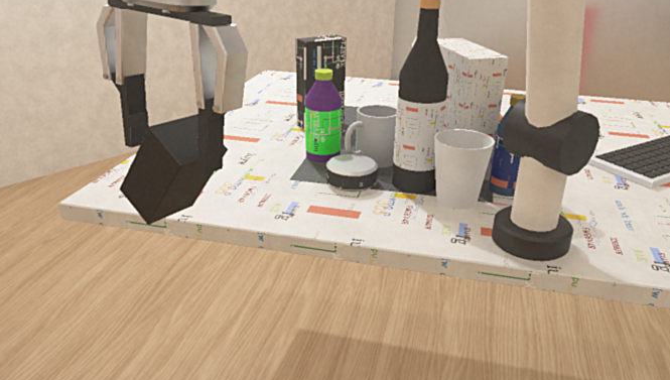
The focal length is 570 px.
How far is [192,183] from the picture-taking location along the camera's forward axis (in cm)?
43.7

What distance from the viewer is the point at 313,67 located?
3.757 ft

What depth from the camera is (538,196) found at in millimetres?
727

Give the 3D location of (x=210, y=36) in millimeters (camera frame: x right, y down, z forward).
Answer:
(-79, -97, 363)

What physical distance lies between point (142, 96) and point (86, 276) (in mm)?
1924

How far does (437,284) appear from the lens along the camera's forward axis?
2.141 meters

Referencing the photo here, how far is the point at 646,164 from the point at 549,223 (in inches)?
15.48

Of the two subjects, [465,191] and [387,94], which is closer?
[465,191]

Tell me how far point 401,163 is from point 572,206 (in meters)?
0.277

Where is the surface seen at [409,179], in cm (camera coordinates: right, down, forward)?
(12.0, -1.6, 91.7)

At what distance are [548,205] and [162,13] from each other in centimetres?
53.9

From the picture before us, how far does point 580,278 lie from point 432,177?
11.35 inches

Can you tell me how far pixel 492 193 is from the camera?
36.67 inches

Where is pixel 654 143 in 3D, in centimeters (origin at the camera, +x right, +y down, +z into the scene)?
(62.4, -9.1, 111.2)

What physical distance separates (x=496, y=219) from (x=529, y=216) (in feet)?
0.163

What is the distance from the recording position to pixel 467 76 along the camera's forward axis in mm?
888

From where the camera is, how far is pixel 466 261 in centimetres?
74.4

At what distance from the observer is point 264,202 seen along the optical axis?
0.888 meters

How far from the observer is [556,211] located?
740 mm
